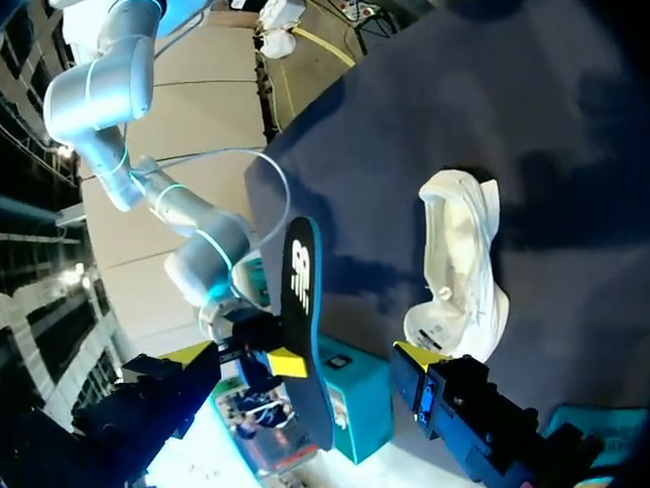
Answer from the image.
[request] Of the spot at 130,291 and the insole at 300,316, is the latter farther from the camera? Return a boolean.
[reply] False
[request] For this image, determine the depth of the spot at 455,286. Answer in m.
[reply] Around 0.274 m.
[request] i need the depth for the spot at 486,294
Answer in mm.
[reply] The camera is 244 mm from the spot at 486,294.
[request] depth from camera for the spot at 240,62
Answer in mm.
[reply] About 1954 mm from the camera.
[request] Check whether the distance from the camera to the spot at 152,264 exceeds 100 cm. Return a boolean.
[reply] True
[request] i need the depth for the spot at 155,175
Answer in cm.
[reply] Roughly 51.3 cm.
